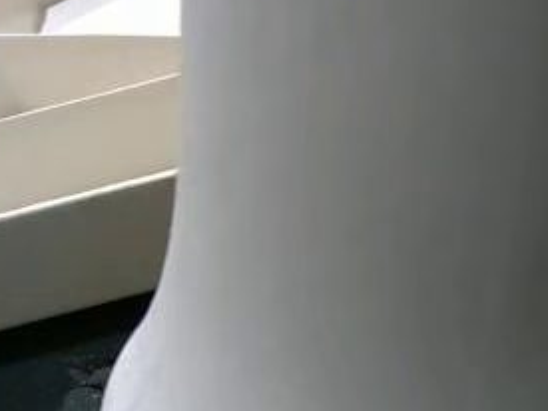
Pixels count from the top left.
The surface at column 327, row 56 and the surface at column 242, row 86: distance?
0.4 inches.
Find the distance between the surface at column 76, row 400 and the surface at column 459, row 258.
1.8 inches.
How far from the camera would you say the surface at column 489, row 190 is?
2.0 inches.
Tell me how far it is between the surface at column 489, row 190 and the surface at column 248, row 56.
0.9 inches.
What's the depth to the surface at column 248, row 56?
2.5 inches.
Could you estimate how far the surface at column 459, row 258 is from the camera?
2.0 inches.
